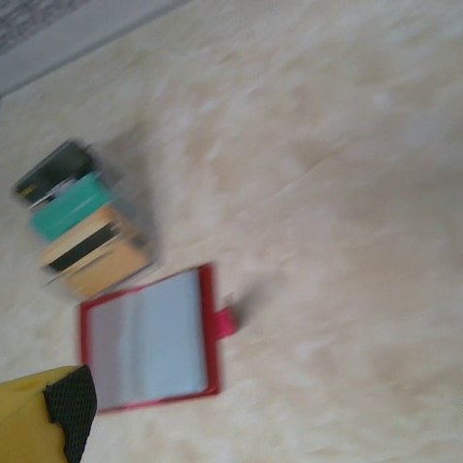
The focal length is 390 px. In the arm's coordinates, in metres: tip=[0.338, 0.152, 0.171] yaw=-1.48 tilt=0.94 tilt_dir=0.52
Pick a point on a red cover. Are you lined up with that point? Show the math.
Red cover: at (206, 270)
Spot straight below the gripper: (417, 386)
Error right in the picture ≈ -0.157 m
Error up in the picture ≈ 0.094 m
Picture right, in the arm's axes = (cos(yaw), sin(yaw)) = (cos(-1.48), sin(-1.48)) = (0.091, -0.996)
Picture up, in the arm's axes = (-sin(yaw), cos(yaw)) = (0.996, 0.091)
Move = error right · picture right + error up · picture up = -0.157 · (0.091, -0.996) + 0.094 · (0.996, 0.091) = (0.079, 0.165) m
Target = tip + move = (0.338, 0.152) + (0.079, 0.165) = (0.417, 0.317) m
Length of the move = √(0.079² + 0.165²) = 0.183 m
Lined up (within 0.02 m)? 0.183 ≥ 0.02, so no
